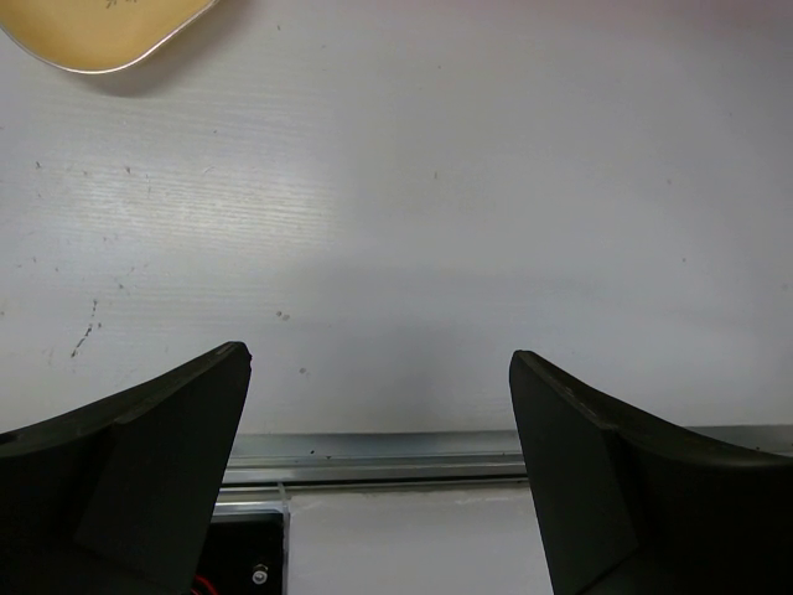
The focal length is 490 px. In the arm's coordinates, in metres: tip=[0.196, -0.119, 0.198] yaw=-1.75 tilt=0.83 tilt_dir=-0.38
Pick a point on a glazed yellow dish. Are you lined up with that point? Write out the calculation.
Glazed yellow dish: at (81, 36)
Going straight down, the gripper lands at: (332, 306)
Error right in the picture: about -0.150 m
Error up in the picture: about 0.164 m
Picture right, in the arm's axes = (cos(yaw), sin(yaw)) = (cos(-1.75), sin(-1.75)) = (-0.178, -0.984)
Picture up, in the arm's axes = (-sin(yaw), cos(yaw)) = (0.984, -0.178)
Move = error right * picture right + error up * picture up = -0.150 * (-0.178, -0.984) + 0.164 * (0.984, -0.178) = (0.188, 0.118) m
Goal = tip + move = (0.196, -0.119) + (0.188, 0.118) = (0.384, -0.001) m
Length of the move = sqrt(0.188^2 + 0.118^2) = 0.222 m
Lined up (within 0.02 m)? 0.222 >= 0.02, so no
